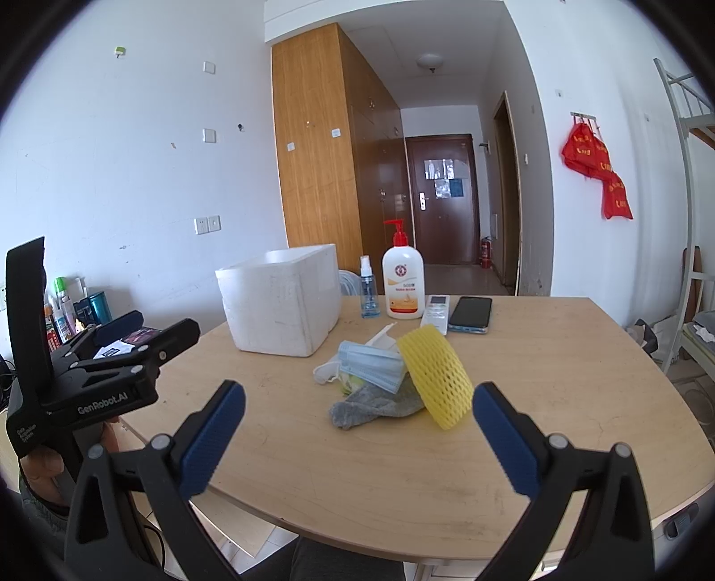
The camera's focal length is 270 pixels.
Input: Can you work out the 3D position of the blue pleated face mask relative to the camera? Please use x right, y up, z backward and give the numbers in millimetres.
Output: (29, -74, -311)
